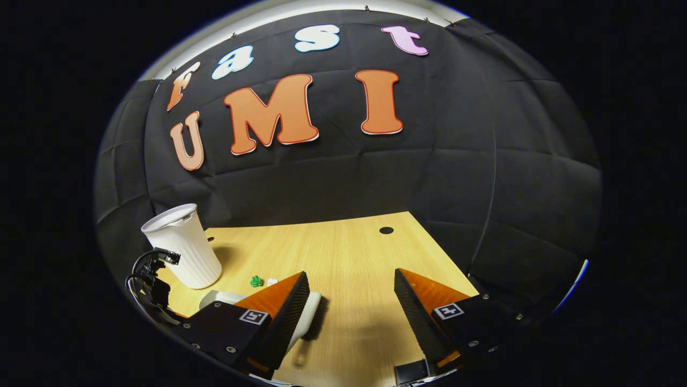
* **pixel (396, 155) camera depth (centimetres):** 61
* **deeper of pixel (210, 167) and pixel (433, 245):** pixel (210, 167)
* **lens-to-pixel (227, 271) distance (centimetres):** 38
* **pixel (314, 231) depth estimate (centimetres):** 62
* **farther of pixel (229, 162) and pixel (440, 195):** pixel (440, 195)
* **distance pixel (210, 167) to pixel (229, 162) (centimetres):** 11
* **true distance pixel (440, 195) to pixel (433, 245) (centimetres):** 31
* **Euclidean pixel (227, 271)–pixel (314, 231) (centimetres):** 35
